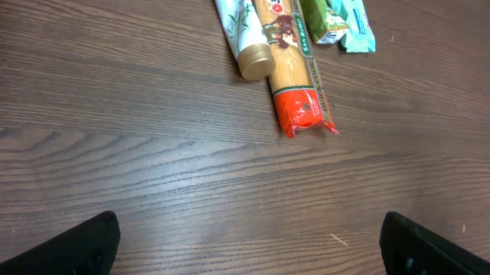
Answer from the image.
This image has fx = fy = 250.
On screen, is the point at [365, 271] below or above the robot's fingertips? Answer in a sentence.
In the image, the point at [365, 271] is below the robot's fingertips.
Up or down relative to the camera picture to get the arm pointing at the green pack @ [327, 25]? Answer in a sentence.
In the wrist camera image, pointing straight at the green pack @ [327, 25] requires the gripper to move up.
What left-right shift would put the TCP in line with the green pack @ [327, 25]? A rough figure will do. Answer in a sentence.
I need to move sideways to line up with the green pack @ [327, 25], and the move is 13 centimeters to the right.
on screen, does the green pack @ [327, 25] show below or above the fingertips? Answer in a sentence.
The green pack @ [327, 25] appears above the fingertips in the image.
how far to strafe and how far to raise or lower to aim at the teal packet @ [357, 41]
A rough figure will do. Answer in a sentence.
Pointing the fingers straight at the teal packet @ [357, 41] calls for a shift of 20 centimeters to the right and 3 centimeters up.
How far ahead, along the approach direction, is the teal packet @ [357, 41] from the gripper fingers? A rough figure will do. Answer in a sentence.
The teal packet @ [357, 41] lies ahead of the gripper tips, along the gripper axis, by 40 centimeters.
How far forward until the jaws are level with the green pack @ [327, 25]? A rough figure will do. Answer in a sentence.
Depth-wise, along the approach, the green pack @ [327, 25] lies in front of the fingers by 36 centimeters.
